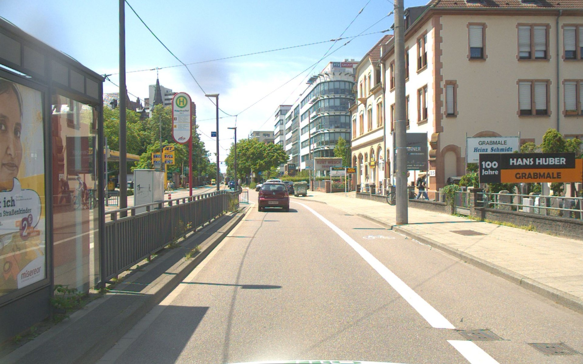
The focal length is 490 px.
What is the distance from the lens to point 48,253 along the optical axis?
15.4ft

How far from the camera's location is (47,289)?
4690 millimetres

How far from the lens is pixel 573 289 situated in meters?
6.60

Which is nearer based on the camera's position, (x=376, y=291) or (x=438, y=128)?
(x=376, y=291)

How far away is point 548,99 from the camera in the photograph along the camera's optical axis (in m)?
30.8

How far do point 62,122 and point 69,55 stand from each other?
1.33 meters

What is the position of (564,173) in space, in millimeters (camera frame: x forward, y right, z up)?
(17288, 9474, 174)

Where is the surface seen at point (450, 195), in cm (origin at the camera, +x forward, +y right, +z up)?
(1941, 612, -61)

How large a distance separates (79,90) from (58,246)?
1.66m

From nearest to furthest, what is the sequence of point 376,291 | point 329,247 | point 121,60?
point 376,291, point 121,60, point 329,247

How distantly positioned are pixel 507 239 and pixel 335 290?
6544 millimetres

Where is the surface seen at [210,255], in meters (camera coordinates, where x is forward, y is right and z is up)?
(10.13, -1.76, -1.51)

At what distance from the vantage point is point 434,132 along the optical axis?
30.4 m

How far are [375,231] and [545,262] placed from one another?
7037mm

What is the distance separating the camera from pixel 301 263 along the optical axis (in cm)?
928

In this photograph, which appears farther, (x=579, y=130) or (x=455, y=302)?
(x=579, y=130)

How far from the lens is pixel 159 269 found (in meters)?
7.70

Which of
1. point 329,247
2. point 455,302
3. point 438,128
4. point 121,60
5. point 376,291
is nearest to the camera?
point 455,302

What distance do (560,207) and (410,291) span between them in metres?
7.14

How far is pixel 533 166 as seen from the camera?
1732cm

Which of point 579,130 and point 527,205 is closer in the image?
point 527,205

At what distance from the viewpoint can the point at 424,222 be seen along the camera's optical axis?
16668mm

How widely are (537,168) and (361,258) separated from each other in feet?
34.3
